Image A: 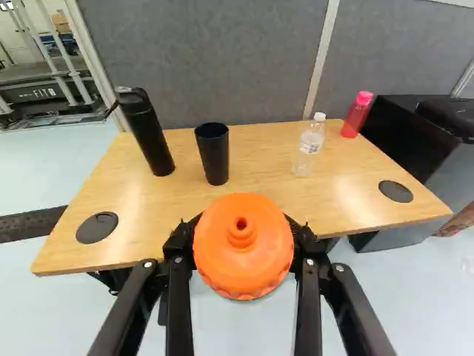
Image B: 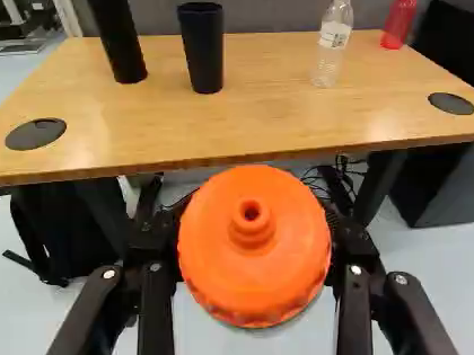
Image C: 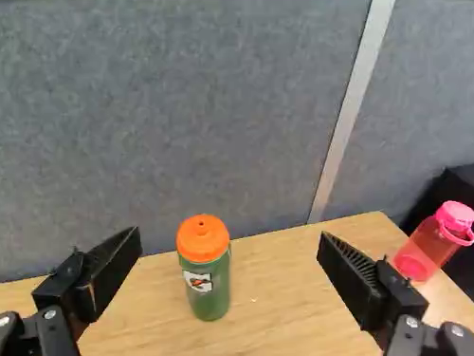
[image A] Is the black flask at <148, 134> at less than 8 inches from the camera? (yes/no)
no

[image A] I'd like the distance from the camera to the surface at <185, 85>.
around 28.3 inches

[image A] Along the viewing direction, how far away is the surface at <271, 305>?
around 36.2 inches

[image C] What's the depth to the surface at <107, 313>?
around 15.6 inches

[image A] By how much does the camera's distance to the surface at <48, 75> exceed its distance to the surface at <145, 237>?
around 61.6 inches

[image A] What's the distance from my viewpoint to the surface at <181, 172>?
around 23.3 inches

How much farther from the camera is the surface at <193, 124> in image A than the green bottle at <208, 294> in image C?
19.7 inches

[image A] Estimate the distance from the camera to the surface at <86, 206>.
around 19.1 inches

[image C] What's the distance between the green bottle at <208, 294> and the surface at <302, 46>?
around 15.7 inches

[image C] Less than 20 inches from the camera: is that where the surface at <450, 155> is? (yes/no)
no

